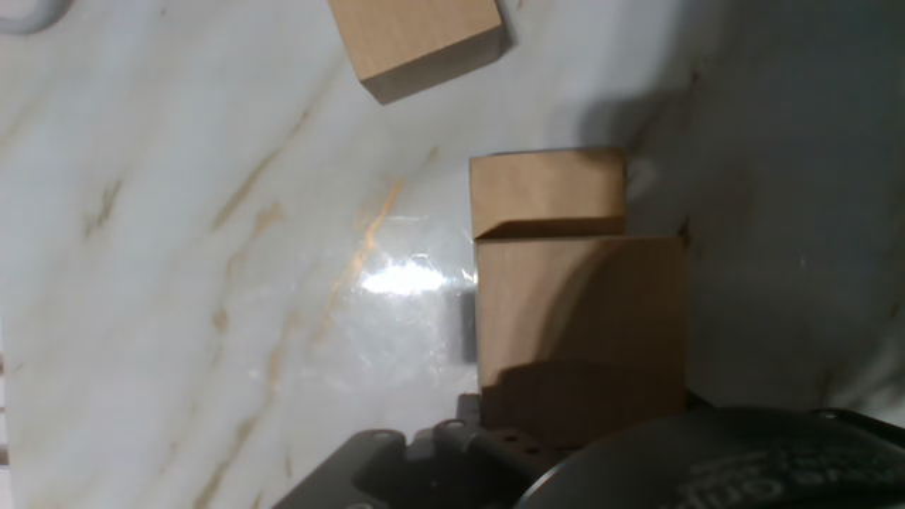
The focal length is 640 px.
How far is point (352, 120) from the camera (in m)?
0.299
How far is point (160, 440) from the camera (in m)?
0.309
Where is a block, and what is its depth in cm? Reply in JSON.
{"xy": [545, 192], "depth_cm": 23.7}
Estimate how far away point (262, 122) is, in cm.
30.0
